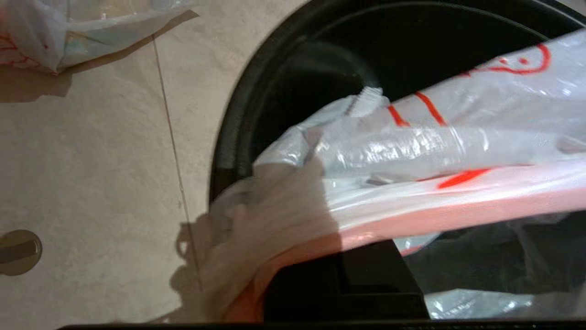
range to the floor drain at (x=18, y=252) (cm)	39.5
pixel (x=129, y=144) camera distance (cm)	44.3
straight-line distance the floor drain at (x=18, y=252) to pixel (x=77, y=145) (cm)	16.0
